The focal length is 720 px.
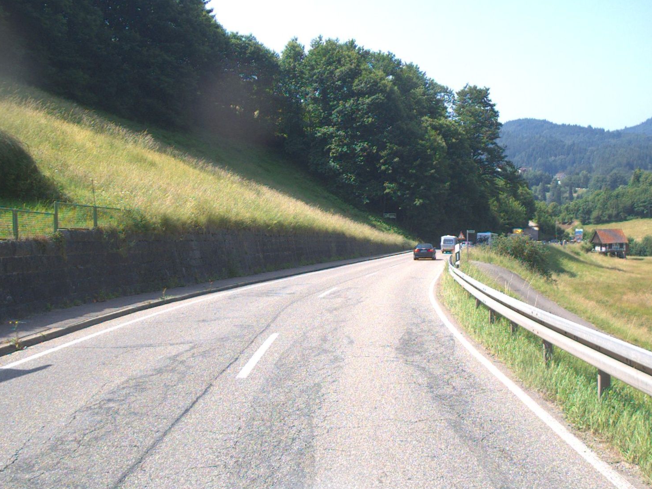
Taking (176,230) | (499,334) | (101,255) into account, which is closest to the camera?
(499,334)

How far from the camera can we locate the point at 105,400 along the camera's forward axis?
23.7 feet

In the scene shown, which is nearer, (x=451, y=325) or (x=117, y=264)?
(x=451, y=325)

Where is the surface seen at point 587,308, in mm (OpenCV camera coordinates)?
(15427, 3564, 41791)

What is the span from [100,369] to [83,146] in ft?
81.4

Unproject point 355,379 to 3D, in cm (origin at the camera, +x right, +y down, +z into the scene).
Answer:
(34, 146, 813)

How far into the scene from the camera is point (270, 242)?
36905mm

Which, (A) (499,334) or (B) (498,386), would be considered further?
(A) (499,334)

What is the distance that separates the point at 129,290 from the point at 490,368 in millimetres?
13663

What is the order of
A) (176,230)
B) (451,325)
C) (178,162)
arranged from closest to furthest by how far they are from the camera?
(451,325) → (176,230) → (178,162)

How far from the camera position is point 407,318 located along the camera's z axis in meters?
14.3

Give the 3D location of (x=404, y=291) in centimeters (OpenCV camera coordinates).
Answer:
(235, 134, 2134)

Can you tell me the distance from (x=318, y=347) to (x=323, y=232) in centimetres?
4038

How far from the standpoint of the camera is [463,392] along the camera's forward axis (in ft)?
24.3

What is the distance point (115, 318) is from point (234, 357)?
21.5 ft

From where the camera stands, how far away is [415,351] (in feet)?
33.1

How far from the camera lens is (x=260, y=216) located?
36681 mm

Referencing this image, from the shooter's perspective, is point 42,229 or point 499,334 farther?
point 42,229

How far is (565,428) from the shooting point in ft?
19.6

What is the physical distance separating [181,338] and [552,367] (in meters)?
6.35

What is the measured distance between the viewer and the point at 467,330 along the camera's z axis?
40.4 ft

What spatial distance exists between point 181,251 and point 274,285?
3.40 m

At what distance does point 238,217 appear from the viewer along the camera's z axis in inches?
1238
